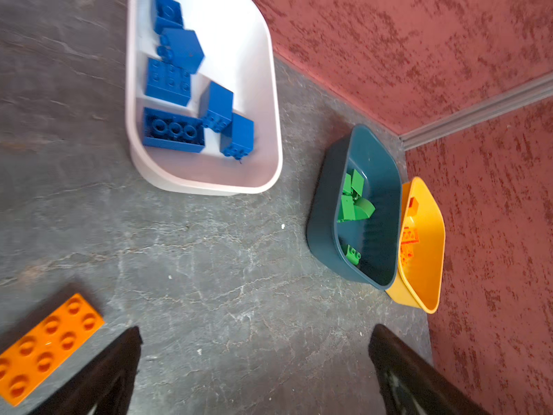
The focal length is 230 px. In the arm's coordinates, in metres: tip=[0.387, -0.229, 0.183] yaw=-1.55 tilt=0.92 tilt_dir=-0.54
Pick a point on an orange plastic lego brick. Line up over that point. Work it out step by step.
Orange plastic lego brick: at (21, 368)
Going straight down, the gripper lands at: (153, 303)
Offset right in the picture ≈ -0.086 m
Offset up in the picture ≈ -0.032 m
Picture right, in the arm's axes = (cos(yaw), sin(yaw)) = (cos(-1.55), sin(-1.55)) = (0.021, -1.000)
Picture up, in the arm's axes = (-sin(yaw), cos(yaw)) = (1.000, 0.021)
Move = offset right × picture right + offset up × picture up = -0.086 × (0.021, -1.000) + (-0.032) × (1.000, 0.021) = (-0.034, 0.085) m
New position = tip + move = (0.387, -0.229) + (-0.034, 0.085) = (0.353, -0.144) m
Distance to move = √((-0.034)² + 0.085²) = 0.092 m
Lined up already (within 0.02 m)? 0.092 ≥ 0.02, so no
